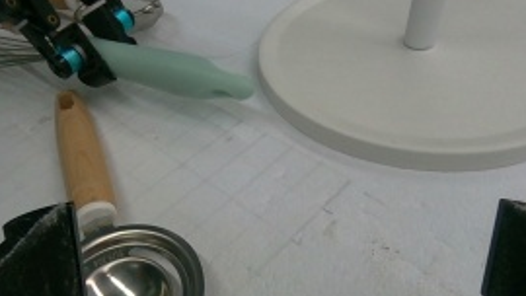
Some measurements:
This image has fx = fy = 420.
Hit the wooden handle located at x=86, y=176 from its left side, as seen in the image: would it move toward the picture's middle?
=> yes
If the two objects switched spots, which would shift right in the camera's view, the wooden handle located at x=86, y=176 or the pale green handle located at x=178, y=73?
=> the wooden handle
Sweeping your eyes across from the left edge, would the pale green handle located at x=178, y=73 be seen before or after the midpoint?
=> before
In pixel coordinates with the origin at the top-left and y increasing downward, which has the larger y value: the pale green handle located at x=178, y=73 or the wooden handle located at x=86, y=176?
=> the wooden handle
